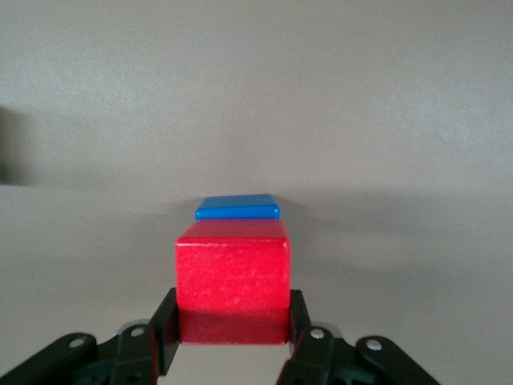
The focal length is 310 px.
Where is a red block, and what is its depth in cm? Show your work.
Position in the image: (232, 261)
Edge pixels: (177, 281), (289, 281)
Apparent span = 289 - 177 = 112 px
Physical span ≈ 4.9 cm
Distance = focal length * physical span / apparent span = 310 * 4.9 / 112 = 13.6 cm
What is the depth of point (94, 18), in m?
0.207
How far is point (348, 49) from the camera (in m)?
0.215
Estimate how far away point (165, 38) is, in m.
0.211
